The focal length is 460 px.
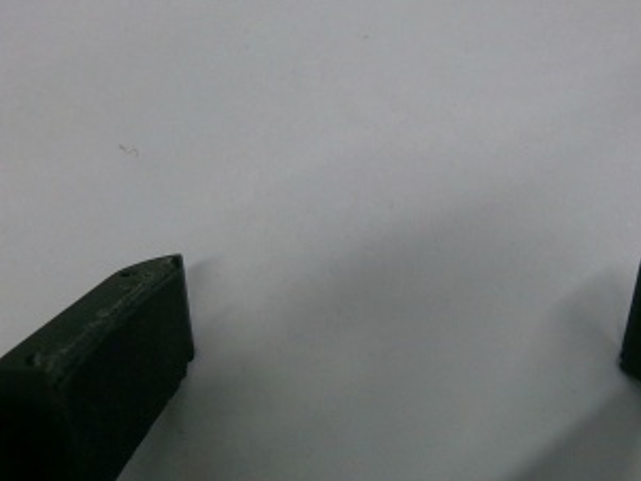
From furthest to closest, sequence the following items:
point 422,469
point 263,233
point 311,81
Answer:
point 311,81, point 263,233, point 422,469

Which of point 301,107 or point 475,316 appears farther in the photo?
point 301,107

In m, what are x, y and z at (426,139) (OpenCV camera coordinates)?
(0.030, -0.028, 0.126)

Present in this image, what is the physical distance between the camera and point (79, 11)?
0.163 m

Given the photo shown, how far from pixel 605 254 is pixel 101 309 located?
10.8cm

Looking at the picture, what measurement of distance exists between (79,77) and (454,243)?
0.406ft

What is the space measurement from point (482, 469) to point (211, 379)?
60mm

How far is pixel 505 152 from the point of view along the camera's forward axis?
4.79 inches

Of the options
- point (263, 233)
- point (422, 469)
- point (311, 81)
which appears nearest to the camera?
point (422, 469)

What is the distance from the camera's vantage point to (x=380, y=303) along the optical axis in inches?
4.22

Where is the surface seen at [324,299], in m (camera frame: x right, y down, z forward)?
(0.001, 0.014, 0.109)

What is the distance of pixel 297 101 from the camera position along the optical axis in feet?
0.448

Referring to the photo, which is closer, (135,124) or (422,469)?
(422,469)

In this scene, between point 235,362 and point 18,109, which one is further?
point 18,109

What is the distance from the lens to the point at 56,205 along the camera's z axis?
0.423 feet

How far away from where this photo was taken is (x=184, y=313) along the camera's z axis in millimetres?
89

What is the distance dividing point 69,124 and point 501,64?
129 millimetres

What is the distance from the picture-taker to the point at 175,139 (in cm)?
13.5

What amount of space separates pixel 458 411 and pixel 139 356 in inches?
2.51

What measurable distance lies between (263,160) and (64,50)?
0.265ft

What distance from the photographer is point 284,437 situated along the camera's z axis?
97mm

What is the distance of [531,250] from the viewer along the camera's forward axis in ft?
0.357

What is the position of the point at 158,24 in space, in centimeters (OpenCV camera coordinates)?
(-5.2, -7.1, 15.7)
